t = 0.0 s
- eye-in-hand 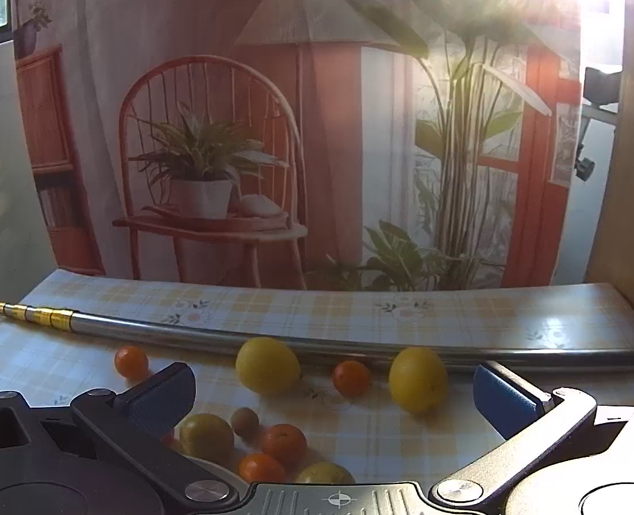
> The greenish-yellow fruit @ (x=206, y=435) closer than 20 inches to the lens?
Yep
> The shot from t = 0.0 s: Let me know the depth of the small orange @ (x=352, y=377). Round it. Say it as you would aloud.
Fifteen inches
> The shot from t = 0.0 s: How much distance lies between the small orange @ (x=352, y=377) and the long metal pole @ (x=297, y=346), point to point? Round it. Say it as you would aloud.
Three inches
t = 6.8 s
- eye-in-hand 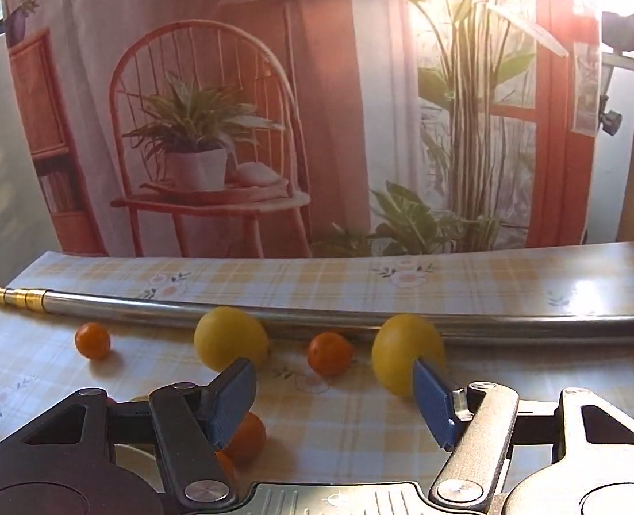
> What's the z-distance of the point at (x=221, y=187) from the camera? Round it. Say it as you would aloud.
Thirty-two inches
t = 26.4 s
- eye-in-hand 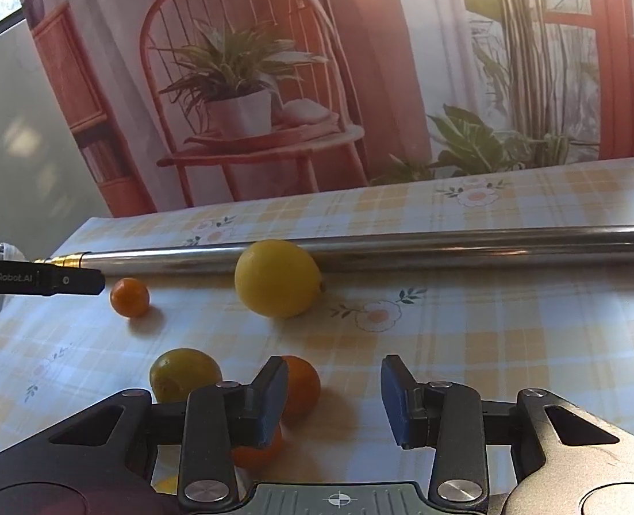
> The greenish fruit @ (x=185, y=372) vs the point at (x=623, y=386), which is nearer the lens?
The point at (x=623, y=386)
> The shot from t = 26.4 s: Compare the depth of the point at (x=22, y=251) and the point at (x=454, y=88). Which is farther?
The point at (x=22, y=251)
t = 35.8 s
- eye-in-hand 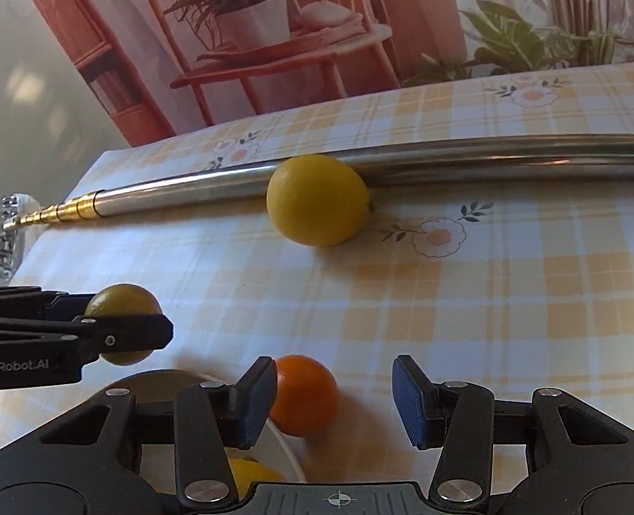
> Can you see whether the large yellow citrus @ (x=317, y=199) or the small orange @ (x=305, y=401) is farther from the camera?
The large yellow citrus
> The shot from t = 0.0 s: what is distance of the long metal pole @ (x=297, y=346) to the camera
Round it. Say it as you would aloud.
Seventeen inches
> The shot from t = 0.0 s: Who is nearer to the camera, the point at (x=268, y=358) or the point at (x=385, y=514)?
The point at (x=385, y=514)
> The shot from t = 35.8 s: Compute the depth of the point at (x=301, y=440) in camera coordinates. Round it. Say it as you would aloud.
Eight inches
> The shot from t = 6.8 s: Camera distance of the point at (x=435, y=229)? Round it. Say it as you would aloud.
Twenty-nine inches
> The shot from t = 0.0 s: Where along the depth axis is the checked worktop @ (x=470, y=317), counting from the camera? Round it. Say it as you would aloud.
Twenty inches
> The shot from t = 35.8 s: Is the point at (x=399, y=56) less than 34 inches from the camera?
Yep
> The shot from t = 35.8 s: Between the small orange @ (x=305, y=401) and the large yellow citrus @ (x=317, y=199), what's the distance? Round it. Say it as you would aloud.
Four inches
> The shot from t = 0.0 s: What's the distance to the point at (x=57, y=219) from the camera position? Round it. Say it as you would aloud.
Thirty-eight inches
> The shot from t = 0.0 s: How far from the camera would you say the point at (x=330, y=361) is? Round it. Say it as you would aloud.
Seventeen inches
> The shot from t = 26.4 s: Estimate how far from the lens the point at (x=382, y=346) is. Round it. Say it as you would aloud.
Ten inches
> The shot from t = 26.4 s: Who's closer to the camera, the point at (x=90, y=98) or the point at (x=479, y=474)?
The point at (x=479, y=474)
